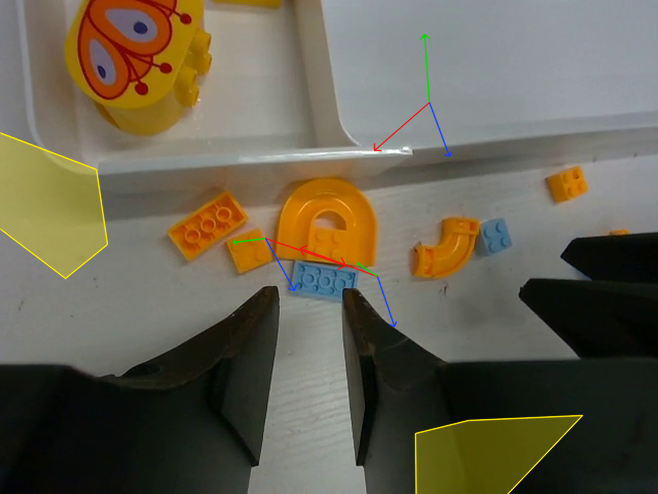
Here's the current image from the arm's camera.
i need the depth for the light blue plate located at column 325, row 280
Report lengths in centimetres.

about 19.4 cm

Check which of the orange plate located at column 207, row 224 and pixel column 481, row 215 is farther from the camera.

pixel column 481, row 215

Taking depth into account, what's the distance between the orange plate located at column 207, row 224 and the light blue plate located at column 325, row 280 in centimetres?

about 6.0 cm

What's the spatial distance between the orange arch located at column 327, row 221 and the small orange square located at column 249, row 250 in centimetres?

about 4.0 cm

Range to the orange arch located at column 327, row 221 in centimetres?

about 19.3 cm

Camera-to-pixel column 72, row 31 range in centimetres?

about 14.0 cm

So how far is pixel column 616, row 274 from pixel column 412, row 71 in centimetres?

about 13.7 cm

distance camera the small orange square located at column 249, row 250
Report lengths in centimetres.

about 17.9 cm

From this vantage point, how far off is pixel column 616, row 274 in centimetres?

about 17.6 cm

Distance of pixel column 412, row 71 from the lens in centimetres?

about 20.7 cm

